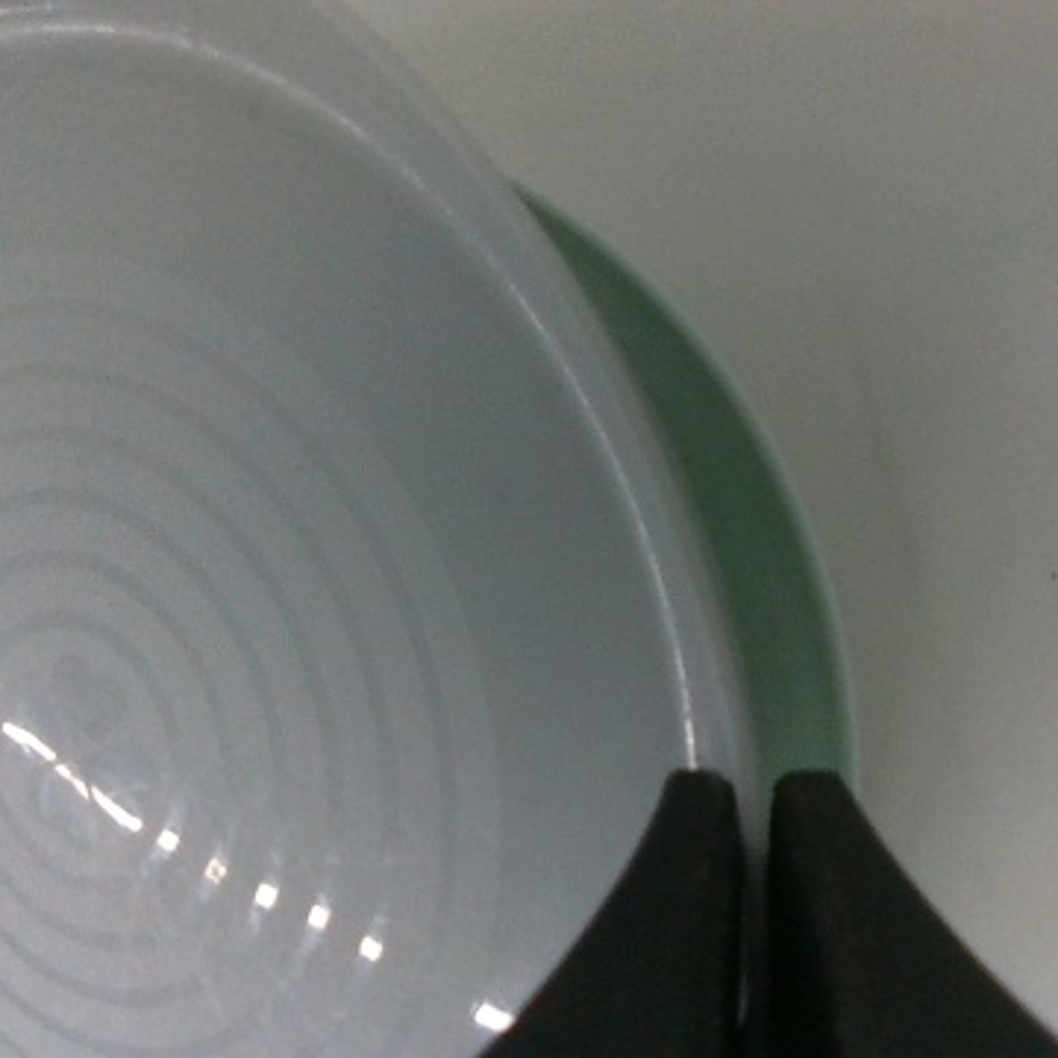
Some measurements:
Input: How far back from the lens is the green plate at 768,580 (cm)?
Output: 20.0 cm
